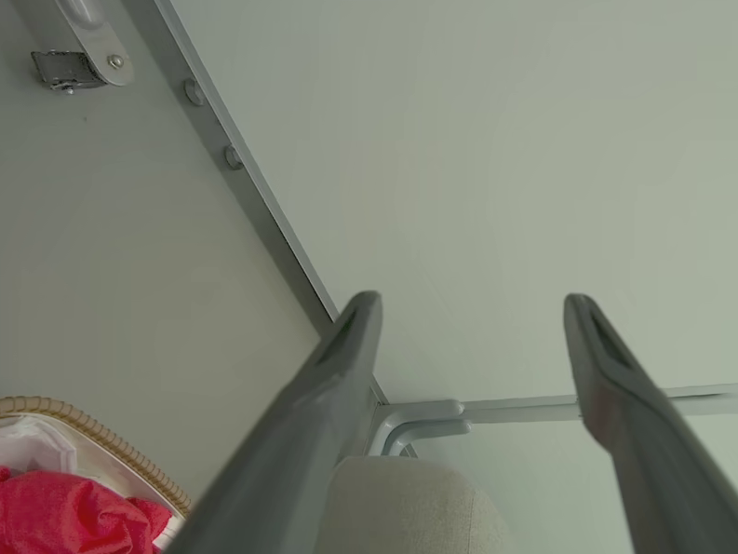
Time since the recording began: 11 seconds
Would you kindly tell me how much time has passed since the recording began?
11 seconds have passed since the recording began.
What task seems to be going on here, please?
It may be a laundry task, as the gripper is open near a basket holding red and white fabric, though it isn't holding anything yet.
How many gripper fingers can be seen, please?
There are two gripper fingers in view.
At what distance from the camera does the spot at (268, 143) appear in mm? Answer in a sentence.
From where the picture was taken, the spot at (268, 143) is about 667 mm away.
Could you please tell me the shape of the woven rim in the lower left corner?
The woven rim is curved, like part of a circle or an oval.
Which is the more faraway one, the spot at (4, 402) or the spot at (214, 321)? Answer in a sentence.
Between the spot at (4, 402) and the spot at (214, 321), the more distant from the lens is the spot at (214, 321).
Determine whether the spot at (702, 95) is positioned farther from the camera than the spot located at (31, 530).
yes
